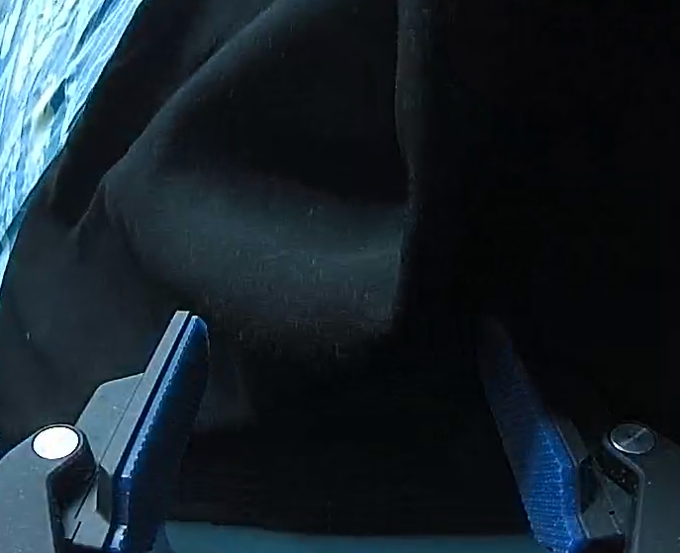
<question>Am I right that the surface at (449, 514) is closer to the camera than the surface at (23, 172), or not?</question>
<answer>Yep.</answer>
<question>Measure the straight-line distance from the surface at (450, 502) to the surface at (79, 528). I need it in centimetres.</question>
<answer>8.9</answer>
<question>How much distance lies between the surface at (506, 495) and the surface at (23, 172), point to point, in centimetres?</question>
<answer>66.2</answer>
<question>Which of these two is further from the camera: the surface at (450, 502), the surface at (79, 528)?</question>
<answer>surface at (450, 502)</answer>
